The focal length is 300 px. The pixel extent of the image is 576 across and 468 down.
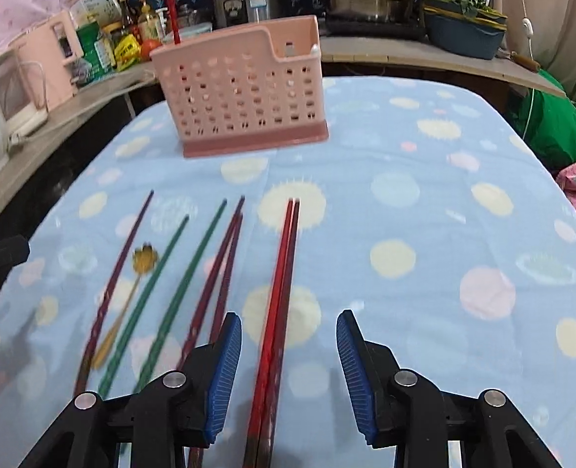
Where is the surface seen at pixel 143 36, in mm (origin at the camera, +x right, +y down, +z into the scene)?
(-517, -716, 843)

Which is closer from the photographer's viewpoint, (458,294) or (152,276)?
(458,294)

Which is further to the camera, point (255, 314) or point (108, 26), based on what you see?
point (108, 26)

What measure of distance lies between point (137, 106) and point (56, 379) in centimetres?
72.3

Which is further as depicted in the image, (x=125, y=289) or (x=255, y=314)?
(x=125, y=289)

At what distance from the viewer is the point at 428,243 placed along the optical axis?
0.744 ft

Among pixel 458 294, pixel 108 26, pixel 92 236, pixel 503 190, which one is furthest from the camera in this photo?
pixel 108 26

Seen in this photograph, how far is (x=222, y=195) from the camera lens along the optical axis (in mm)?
302

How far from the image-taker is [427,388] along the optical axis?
6.8cm

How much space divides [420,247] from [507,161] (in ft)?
0.664

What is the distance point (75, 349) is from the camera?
196 millimetres

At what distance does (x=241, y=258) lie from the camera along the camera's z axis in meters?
0.242

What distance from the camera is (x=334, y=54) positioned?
55.2cm

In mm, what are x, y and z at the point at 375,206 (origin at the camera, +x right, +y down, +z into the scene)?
(77, -24, 262)

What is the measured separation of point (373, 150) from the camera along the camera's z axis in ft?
1.061

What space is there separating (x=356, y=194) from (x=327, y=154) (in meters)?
0.074

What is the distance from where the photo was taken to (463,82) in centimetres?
57.7

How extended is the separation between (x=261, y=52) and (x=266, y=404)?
0.308 metres

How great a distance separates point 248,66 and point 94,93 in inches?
19.42

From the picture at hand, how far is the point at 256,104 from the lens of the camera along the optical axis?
0.317 metres

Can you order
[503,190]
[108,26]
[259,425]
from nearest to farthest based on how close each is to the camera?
[259,425] < [503,190] < [108,26]

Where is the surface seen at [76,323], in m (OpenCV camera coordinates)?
(-0.186, 0.077, 0.213)

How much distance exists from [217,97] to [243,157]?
0.077m
